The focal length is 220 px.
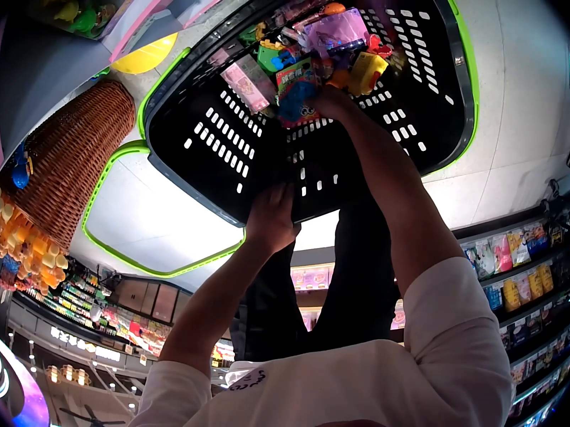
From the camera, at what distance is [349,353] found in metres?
0.225

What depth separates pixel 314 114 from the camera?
456 millimetres

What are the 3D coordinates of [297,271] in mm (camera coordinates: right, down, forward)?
(83, 381, 1406)

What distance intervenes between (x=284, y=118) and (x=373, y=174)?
0.309 m

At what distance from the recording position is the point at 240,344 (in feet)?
1.369

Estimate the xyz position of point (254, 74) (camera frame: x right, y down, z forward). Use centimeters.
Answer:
(-7.1, -33.3, 44.7)

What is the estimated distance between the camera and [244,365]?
393 millimetres

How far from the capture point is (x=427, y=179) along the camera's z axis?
877 mm

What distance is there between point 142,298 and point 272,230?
334.4 centimetres

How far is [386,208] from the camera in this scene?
0.941 feet

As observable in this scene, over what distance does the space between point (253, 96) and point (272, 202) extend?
268 millimetres

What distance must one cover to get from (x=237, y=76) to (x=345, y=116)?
0.271 m

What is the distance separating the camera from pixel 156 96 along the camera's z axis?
9.60 inches

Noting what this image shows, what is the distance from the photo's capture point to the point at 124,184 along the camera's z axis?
41.15 inches

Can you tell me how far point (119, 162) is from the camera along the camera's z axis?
889 millimetres

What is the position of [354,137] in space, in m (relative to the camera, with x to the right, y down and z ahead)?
(0.117, -0.128, 0.342)
